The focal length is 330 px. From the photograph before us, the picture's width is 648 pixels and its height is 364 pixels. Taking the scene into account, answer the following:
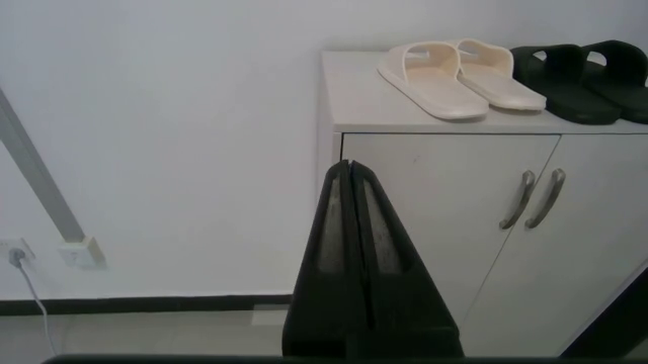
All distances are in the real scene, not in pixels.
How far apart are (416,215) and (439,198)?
33 mm

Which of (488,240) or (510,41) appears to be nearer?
(488,240)

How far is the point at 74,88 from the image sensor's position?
52.0 cm

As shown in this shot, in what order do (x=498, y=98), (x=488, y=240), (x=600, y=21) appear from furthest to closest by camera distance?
(x=600, y=21) > (x=488, y=240) > (x=498, y=98)

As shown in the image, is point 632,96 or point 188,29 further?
point 188,29

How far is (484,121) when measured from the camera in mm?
321

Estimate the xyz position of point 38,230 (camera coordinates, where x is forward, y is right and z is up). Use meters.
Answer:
(0.685, -0.594, -0.091)

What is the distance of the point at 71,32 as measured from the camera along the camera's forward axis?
1.557 ft

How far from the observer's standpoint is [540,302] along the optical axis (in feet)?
1.731

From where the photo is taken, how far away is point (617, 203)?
1.304 ft

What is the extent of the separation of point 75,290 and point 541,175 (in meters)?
1.002

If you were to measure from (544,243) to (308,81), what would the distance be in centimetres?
42.1

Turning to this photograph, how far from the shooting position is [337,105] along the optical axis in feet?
1.092

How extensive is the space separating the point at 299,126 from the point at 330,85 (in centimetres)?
21.3

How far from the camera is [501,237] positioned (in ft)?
1.376

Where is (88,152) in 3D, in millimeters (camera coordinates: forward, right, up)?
(587, -418, 63)

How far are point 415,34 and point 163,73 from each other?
40.4 cm

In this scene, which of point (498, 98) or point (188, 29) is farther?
point (188, 29)

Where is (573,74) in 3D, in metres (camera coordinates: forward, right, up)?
(0.389, 0.307, 0.137)

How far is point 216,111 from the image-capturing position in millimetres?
560

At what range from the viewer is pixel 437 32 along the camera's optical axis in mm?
516

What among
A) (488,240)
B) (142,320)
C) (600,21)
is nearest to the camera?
(488,240)

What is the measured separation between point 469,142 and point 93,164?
0.632 metres
